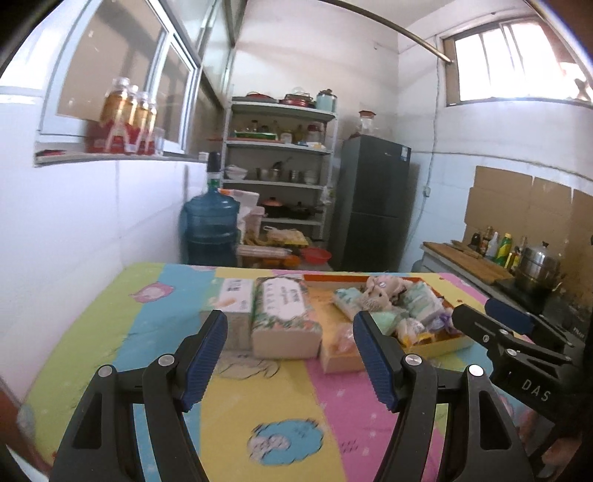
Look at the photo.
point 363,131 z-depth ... 2.06 m
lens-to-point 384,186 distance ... 1.97 m
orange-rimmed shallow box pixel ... 445,345
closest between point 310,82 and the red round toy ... not in frame
